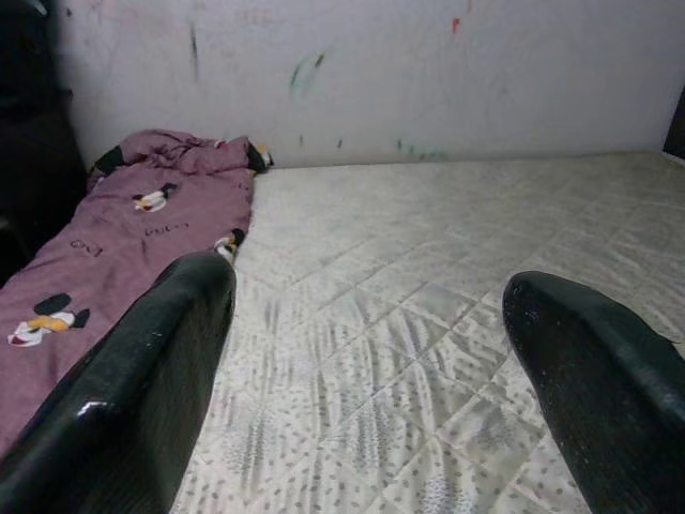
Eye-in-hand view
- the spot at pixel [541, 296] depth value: 88mm
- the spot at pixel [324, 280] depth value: 815mm
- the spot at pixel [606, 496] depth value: 68mm
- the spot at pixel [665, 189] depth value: 1155mm
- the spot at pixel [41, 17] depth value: 1061mm
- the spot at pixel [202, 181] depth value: 1158mm
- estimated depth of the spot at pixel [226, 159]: 1223mm
